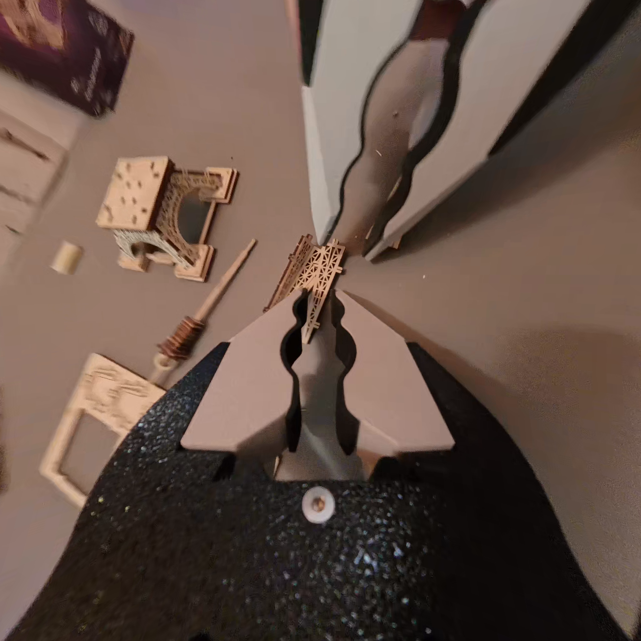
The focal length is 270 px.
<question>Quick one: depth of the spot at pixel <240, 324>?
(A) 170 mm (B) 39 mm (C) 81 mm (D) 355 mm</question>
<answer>A</answer>
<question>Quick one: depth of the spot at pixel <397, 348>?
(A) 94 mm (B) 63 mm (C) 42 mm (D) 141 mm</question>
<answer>A</answer>
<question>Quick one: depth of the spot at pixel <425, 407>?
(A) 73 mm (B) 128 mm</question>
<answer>A</answer>
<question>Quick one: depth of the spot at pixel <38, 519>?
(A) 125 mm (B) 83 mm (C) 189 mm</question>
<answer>C</answer>
